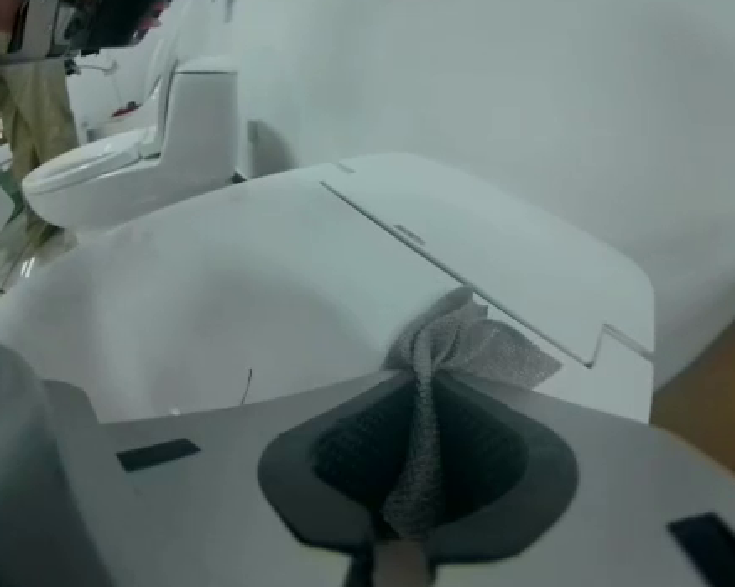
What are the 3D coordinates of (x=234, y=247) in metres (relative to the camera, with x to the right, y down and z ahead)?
(-0.105, -0.033, 0.193)

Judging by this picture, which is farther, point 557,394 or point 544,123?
point 544,123

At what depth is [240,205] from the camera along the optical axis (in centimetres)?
23.4

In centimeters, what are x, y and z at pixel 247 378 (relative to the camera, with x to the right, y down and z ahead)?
(-6.1, 4.4, 12.8)

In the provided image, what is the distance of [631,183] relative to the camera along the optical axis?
21.4 cm

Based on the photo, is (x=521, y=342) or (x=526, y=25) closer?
(x=521, y=342)

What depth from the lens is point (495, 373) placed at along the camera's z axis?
124 mm

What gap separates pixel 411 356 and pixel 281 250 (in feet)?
0.42

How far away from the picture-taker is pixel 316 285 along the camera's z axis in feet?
0.56

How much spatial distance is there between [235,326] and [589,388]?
21.0 cm

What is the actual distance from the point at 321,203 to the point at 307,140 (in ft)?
2.02

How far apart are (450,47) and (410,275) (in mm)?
437

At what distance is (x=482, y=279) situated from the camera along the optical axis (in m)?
0.18

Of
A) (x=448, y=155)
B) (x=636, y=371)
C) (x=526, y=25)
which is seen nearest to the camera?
(x=636, y=371)

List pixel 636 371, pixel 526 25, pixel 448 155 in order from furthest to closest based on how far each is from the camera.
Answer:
pixel 448 155 > pixel 526 25 > pixel 636 371

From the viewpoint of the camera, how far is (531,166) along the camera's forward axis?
316mm

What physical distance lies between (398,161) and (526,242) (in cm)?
22.0

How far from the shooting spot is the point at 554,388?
0.12 m

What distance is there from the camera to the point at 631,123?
0.17m

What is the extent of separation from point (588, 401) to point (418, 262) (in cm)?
14.6

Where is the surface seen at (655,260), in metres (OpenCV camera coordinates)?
(0.430, -0.027, 0.233)

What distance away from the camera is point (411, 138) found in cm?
45.2
